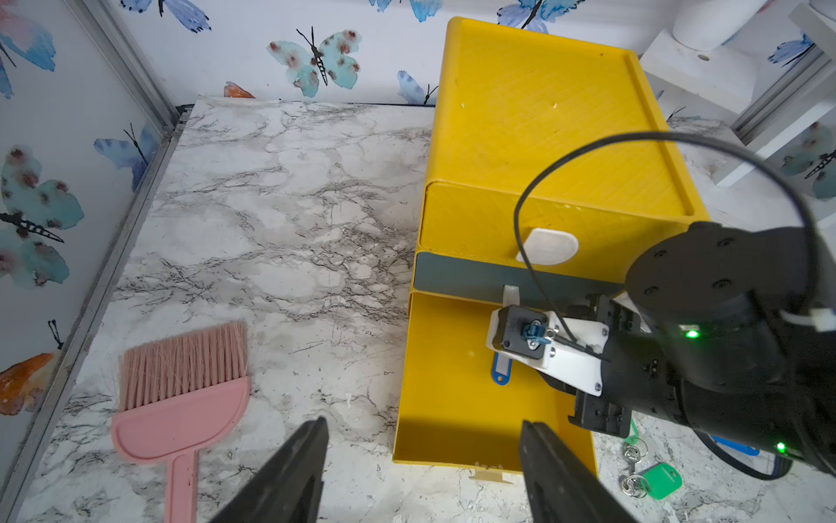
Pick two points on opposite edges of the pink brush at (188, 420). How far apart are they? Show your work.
Physical size ≈ 11.1 cm
Endpoints: (121, 410), (233, 427)
Size in pixels = √((233 − 121)² + (427 − 410)²) = 113 px
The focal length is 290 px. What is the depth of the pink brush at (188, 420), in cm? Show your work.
Depth = focal length × physical size ÷ size in pixels = 290 × 11.1 ÷ 113 = 28.5 cm
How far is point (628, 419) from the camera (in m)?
0.206
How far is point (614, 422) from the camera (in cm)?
20.8
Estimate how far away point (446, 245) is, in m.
0.230
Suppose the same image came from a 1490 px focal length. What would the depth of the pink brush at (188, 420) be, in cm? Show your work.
Depth = focal length × physical size ÷ size in pixels = 1490 × 11.1 ÷ 113 = 146.4 cm
